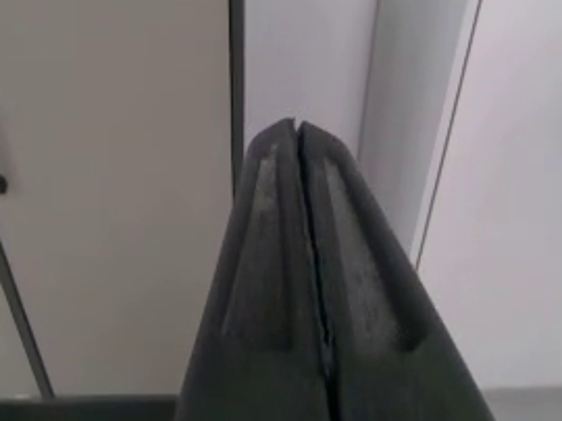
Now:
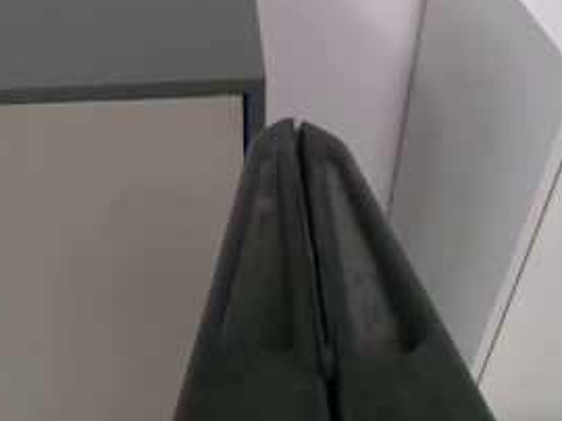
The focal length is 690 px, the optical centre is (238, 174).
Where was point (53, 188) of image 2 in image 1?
[79, 16]
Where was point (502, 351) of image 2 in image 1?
[444, 190]
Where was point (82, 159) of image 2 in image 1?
out of view
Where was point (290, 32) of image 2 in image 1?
out of view
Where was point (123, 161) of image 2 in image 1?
out of view
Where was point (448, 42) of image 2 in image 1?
out of view
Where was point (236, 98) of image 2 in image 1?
out of view
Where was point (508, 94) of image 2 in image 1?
out of view
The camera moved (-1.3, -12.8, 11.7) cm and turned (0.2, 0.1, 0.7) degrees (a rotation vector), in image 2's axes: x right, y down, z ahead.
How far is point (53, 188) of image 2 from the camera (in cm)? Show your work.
Same point in image 1: (79, 16)
Lens distortion: small
With the camera's turn undone = (79, 16) rotated by (-0.2, -0.1, -0.7) degrees = (76, 20)
Disparity in y = 20 − 188 = -168 px
Pixels from centre = 20 − 174 = -154 px
Depth = (focal length × move down − pixels from centre × move ahead) ÷ disparity = (690 × (-12.8) − (-154) × 11.7) ÷ (-168) = (-8832 − (-1801.8)) ÷ (-168) = -7030.2 ÷ (-168) = 41.8 cm
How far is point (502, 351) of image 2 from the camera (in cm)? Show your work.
Same point in image 1: (444, 190)
Lens distortion: small
With the camera's turn undone = (444, 190) rotated by (-0.2, -0.1, -0.7) degrees = (443, 190)
Disparity in y = 190 − 351 = -161 px
Pixels from centre = 190 − 174 = 16 px
Depth = (focal length × move down − pixels from centre × move ahead) ÷ disparity = (690 × (-12.8) − 16 × 11.7) ÷ (-161) = (-8832 − 187.2) ÷ (-161) = -9019.2 ÷ (-161) = 56.0 cm
